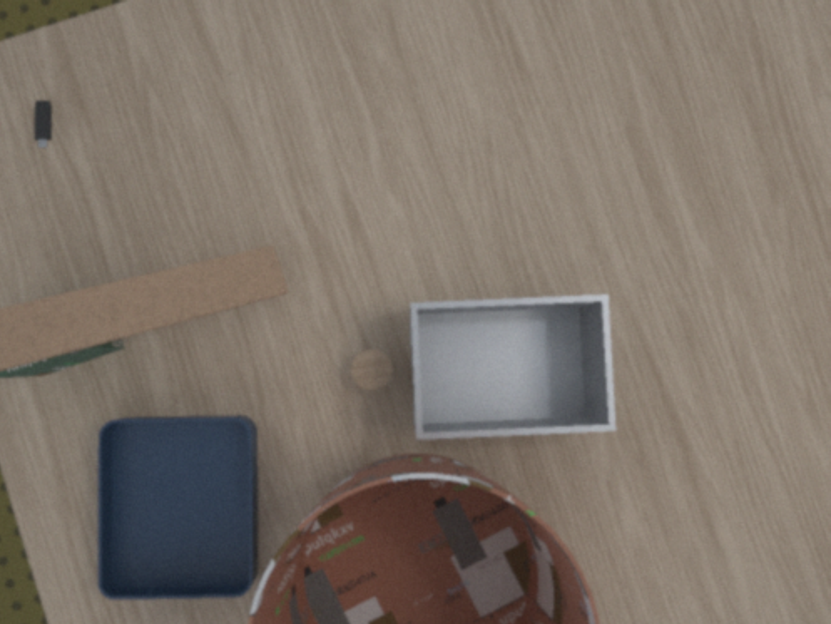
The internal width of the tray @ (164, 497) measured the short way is 12.8 cm.
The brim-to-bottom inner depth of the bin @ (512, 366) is 7.4 cm.
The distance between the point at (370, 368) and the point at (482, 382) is 10.3 cm.
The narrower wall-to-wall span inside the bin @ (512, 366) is 9.9 cm.
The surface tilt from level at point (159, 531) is 0°.
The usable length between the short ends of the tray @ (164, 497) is 14.9 cm.
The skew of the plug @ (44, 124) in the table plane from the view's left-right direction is 89°.
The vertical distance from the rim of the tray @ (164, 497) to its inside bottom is 2.3 cm.
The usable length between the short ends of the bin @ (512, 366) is 14.9 cm.
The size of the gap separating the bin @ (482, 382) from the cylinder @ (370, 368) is 1.8 cm.
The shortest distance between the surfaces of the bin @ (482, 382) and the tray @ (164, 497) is 14.2 cm.
